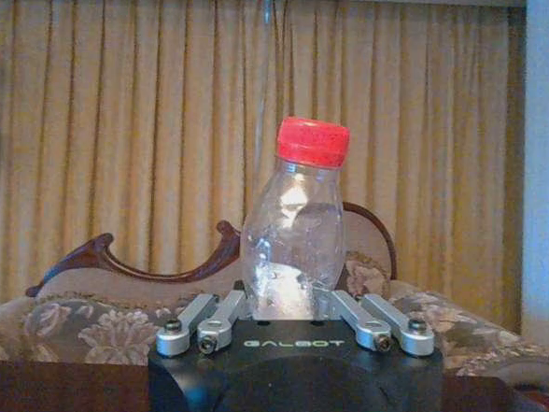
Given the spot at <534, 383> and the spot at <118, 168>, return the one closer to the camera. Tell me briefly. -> Closer: the spot at <534, 383>
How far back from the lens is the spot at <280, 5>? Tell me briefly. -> About 2.28 m.
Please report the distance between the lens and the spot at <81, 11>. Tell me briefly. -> Around 2.21 m.
